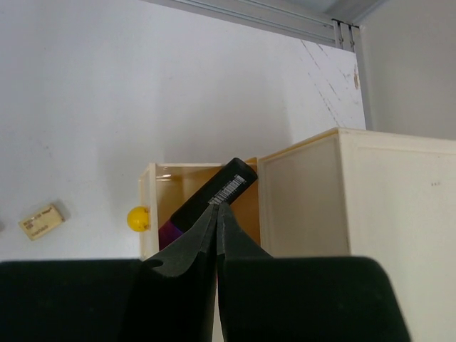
Question: Planning a pinch grasp: is the small tan eraser at (46, 219) narrower than the 0.039m finger gap? Format: JSON
Answer: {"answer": true}

Question: Between the purple-and-black marker at (236, 176) and the small tan eraser at (46, 219), which is nearer the lens? Format: JSON
Answer: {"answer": "purple-and-black marker"}

